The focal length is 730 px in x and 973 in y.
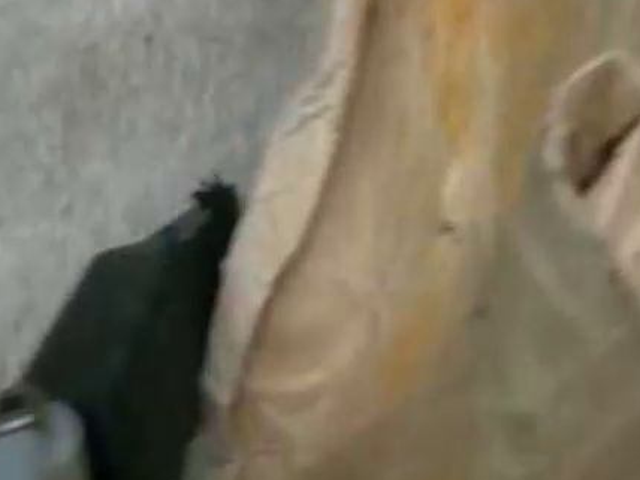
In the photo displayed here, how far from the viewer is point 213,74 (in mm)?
126

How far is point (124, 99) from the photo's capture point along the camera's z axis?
0.124m

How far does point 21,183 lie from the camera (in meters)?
0.121

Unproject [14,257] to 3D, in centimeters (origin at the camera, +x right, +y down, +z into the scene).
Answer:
(-4.7, 0.2, 12.0)

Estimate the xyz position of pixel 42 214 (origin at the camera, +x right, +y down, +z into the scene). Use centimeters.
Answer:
(-4.4, -0.3, 12.1)

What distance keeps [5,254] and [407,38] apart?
0.225 feet

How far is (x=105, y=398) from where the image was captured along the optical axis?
0.084m

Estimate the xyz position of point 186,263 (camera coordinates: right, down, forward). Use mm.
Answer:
(-18, 2, 105)

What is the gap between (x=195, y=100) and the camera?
125mm

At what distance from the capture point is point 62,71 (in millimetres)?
125

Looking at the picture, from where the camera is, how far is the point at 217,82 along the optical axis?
0.413 ft

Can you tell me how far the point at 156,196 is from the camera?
12.3 centimetres

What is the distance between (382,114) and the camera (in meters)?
0.115
